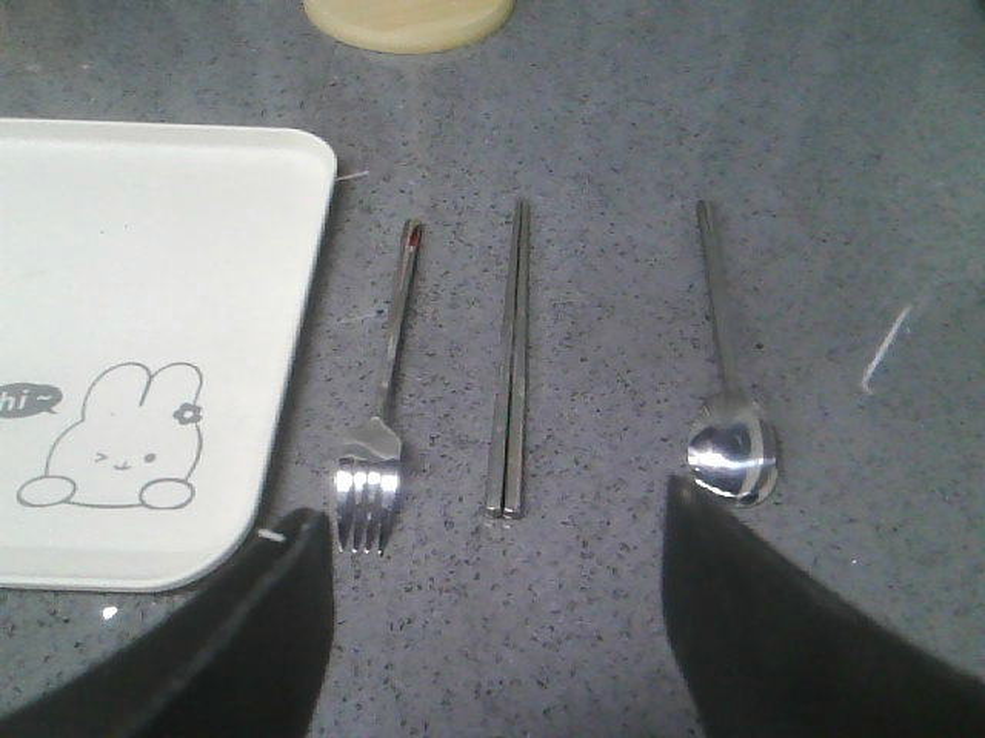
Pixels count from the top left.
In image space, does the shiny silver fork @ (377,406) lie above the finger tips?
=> Yes.
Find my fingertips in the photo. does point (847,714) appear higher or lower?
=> Lower.
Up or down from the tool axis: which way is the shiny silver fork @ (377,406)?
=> Down.
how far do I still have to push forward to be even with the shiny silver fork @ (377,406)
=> 20.0 centimeters.
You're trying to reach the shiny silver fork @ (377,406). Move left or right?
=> Left.
